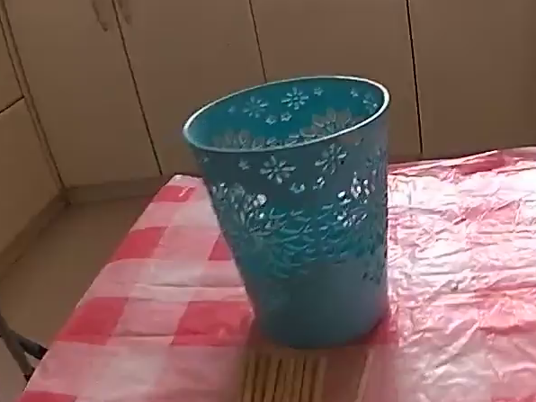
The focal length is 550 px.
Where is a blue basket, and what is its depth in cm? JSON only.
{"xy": [289, 155], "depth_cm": 29.0}
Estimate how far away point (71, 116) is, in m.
1.48
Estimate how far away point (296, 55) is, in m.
1.30
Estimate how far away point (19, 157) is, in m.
1.43
